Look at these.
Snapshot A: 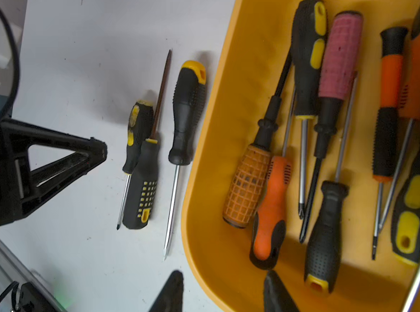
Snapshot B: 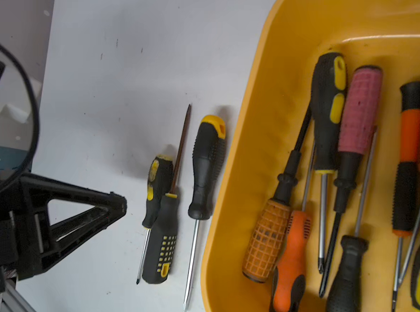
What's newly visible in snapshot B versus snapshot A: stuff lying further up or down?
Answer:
up
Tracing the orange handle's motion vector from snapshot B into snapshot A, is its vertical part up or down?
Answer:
up
